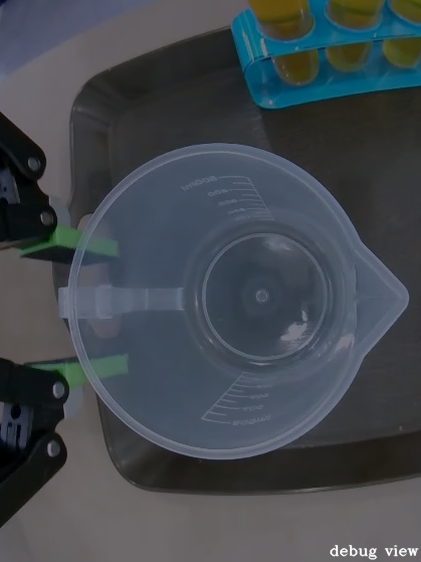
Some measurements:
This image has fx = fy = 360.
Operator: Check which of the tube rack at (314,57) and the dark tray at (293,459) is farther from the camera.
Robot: dark tray
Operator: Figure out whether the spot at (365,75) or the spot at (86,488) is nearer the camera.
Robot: spot at (365,75)
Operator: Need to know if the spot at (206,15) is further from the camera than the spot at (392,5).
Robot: Yes
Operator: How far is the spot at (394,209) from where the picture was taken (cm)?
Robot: 19.1
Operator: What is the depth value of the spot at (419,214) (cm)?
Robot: 18.6
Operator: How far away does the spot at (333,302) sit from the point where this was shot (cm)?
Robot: 18.6
